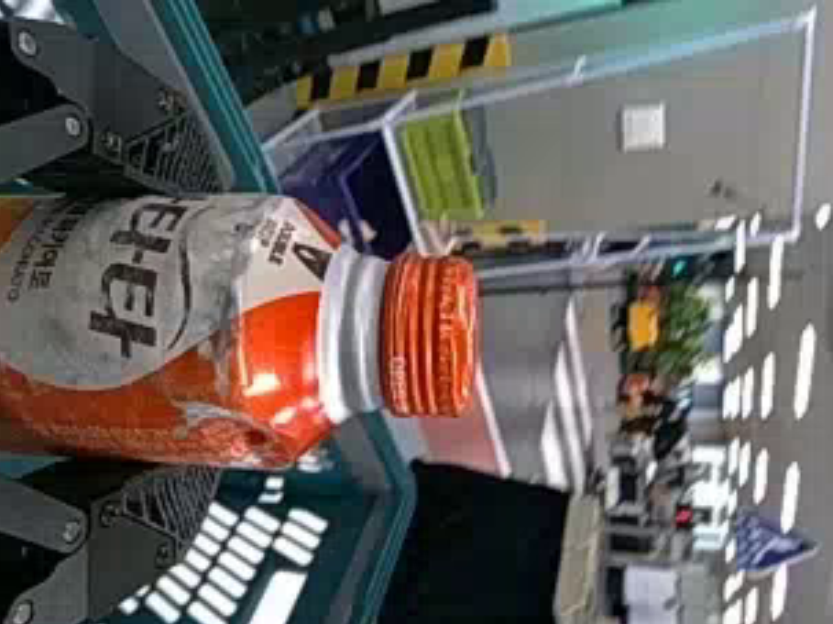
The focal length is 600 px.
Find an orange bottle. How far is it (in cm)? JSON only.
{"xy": [174, 328], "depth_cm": 12.7}
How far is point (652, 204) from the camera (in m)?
2.02
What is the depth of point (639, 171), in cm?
196.3
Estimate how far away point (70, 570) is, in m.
0.12
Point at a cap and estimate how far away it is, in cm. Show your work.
Pixel: (430, 333)
Opposite edges: (427, 412), (434, 258)
Apparent size = √((434 - 427)² + (412 - 258)²) = 154 px
Actual size ≈ 3.5 cm
Distance = focal length · actual size / apparent size = 600 · 3.5 / 154 = 13.6 cm
